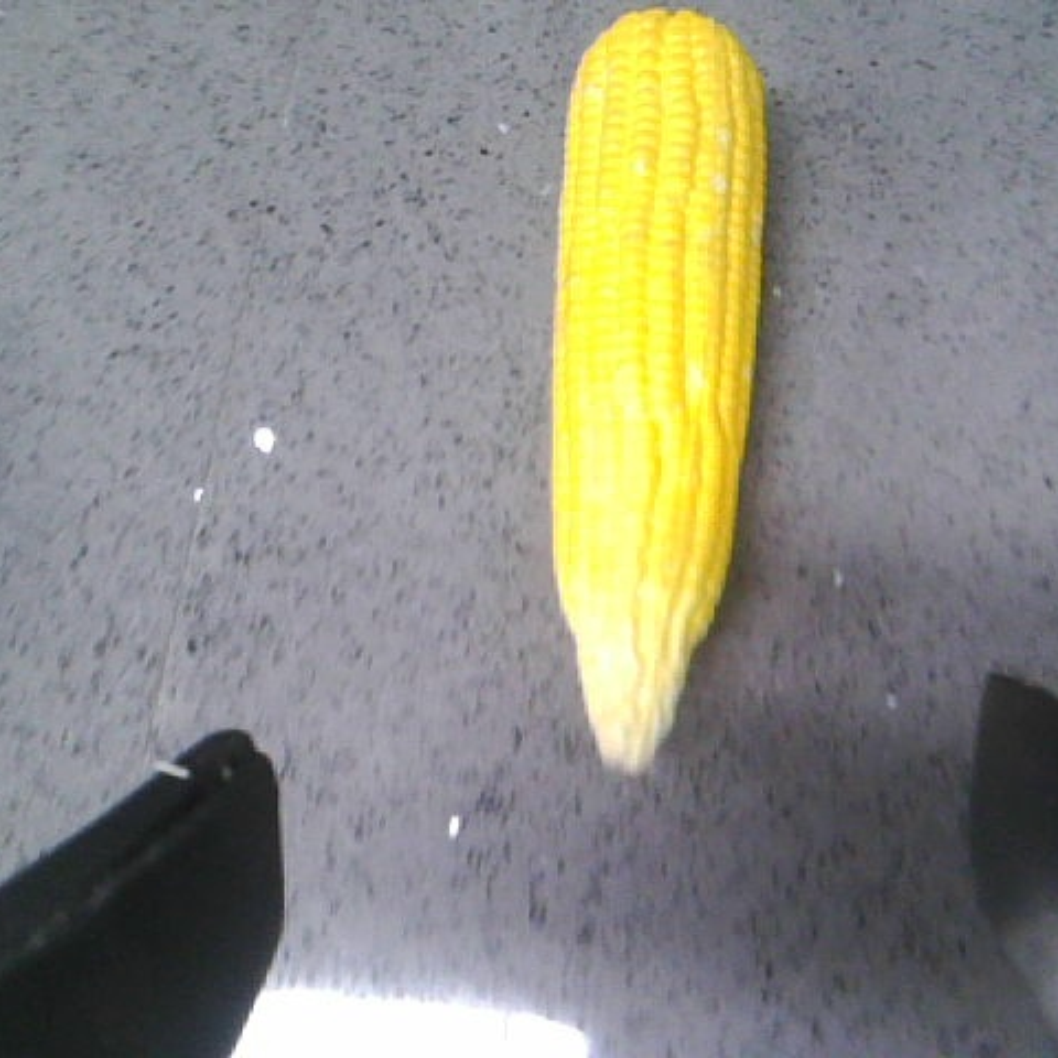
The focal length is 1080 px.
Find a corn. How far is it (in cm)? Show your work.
Location: (666, 142)
Edges: (553, 387), (747, 396)
Size in pixels = √((747 - 553)² + (396 - 387)²) = 194 px
Physical size ≈ 4.5 cm
Distance from the camera = focal length · physical size / size in pixels = 1080 · 4.5 / 194 = 25.1 cm
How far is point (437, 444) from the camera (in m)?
0.286
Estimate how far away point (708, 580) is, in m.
0.242
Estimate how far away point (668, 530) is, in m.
0.237
